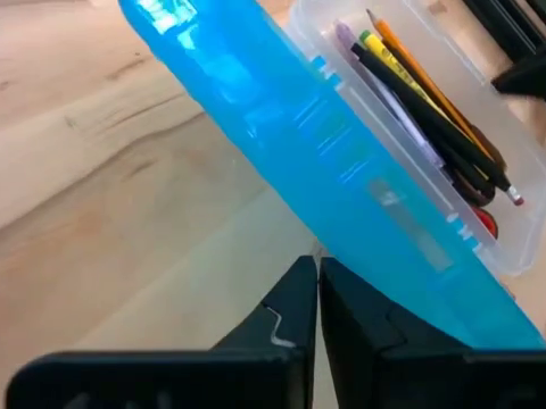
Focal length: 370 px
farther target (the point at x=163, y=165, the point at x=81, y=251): The point at x=163, y=165
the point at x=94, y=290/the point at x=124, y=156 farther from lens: The point at x=124, y=156
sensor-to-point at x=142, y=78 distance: 0.212 m
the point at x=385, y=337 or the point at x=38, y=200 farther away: The point at x=38, y=200
